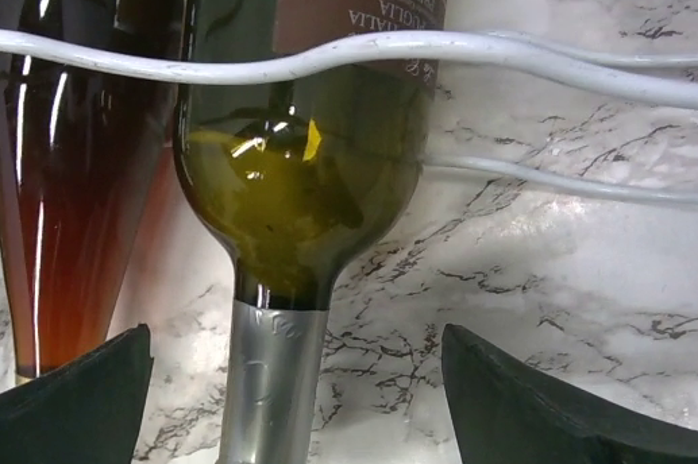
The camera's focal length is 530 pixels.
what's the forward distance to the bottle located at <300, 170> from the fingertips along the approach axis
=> It's 1.0 inches.
